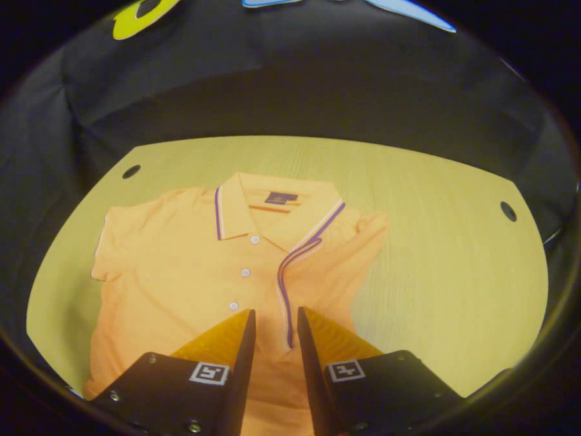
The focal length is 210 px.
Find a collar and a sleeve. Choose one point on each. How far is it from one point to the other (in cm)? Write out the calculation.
Collar: at (303, 225), depth ≈ 25.2 cm
Sleeve: at (134, 223), depth ≈ 27.2 cm
Offset in the image plane ≈ 25.6 cm
Depth offset = 27.2 - 25.2 = 2.0 cm
Distance = √(offset in the image plane² + depth offset²) = √(25.6² + 2.0²) = 25.7 cm
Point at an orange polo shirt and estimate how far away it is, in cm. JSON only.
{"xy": [260, 245], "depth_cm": 23.7}
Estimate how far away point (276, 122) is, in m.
0.394
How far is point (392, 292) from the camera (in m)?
0.182
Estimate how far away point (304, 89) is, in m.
0.302
